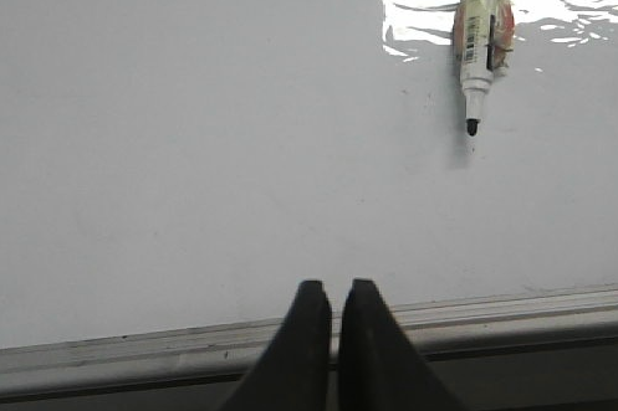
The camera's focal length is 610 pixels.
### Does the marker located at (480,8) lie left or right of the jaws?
Going by the photo, right.

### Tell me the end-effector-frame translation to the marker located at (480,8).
Go 2.8 in to the right, 1.3 in up and 7.9 in forward.

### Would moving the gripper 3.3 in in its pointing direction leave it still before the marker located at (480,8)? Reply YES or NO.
YES

